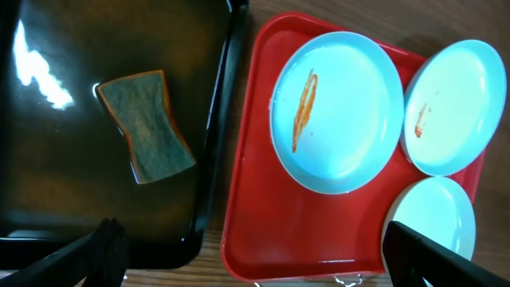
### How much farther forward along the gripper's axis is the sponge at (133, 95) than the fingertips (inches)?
5.3

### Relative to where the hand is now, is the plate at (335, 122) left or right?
right

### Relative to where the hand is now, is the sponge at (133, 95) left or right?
left

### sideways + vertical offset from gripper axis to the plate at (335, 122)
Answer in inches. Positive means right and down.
3.9, 1.7

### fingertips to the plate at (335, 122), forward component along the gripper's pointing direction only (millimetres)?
224

